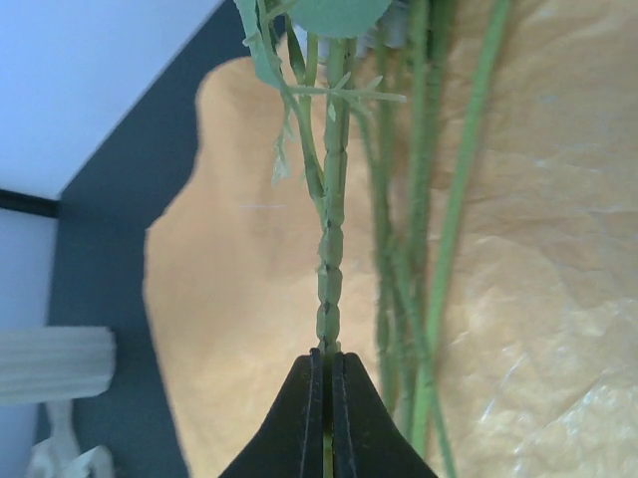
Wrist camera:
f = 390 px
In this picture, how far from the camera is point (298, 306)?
Around 0.258 metres
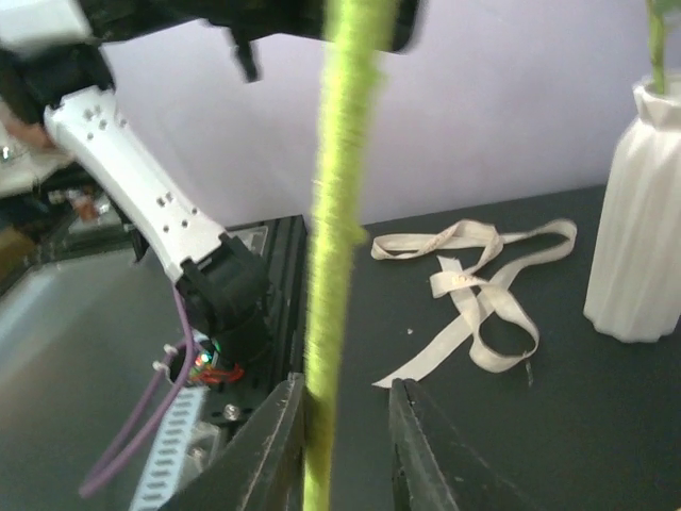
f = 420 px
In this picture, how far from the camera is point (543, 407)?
Around 0.379 metres
